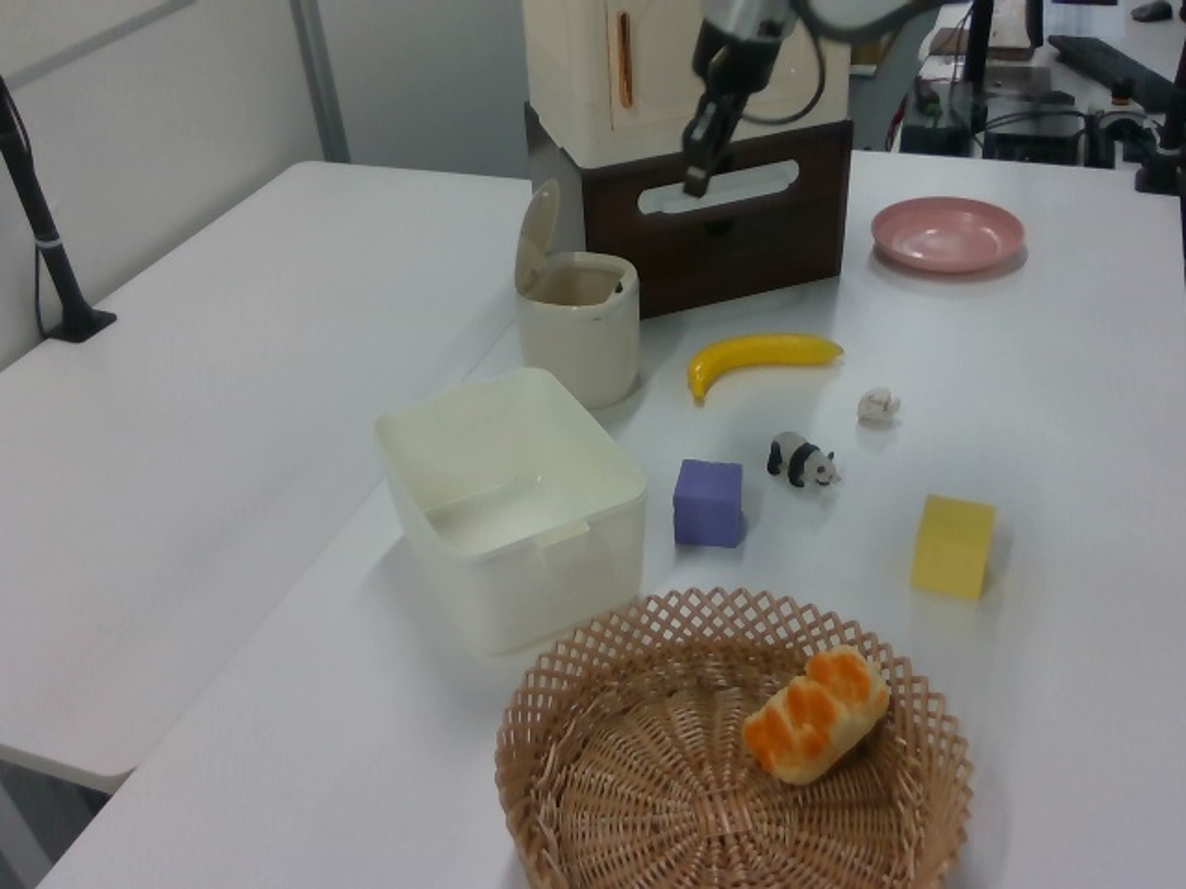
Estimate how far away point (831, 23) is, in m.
0.861
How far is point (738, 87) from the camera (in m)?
1.020
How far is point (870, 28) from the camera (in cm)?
85.9
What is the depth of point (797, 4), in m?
0.876
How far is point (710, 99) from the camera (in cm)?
103.2
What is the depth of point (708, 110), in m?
1.039
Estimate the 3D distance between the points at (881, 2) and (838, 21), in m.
0.034
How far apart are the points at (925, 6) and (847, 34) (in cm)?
5.9
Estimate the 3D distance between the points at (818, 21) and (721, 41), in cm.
14.6
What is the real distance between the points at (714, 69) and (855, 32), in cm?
17.8
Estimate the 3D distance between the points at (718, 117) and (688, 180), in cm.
9.3
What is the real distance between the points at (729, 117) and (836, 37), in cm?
18.7
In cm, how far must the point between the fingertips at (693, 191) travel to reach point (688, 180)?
2.3
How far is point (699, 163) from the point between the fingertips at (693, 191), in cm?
5.8
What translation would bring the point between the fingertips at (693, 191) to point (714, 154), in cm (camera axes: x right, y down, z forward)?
1.5, -2.4, -5.1
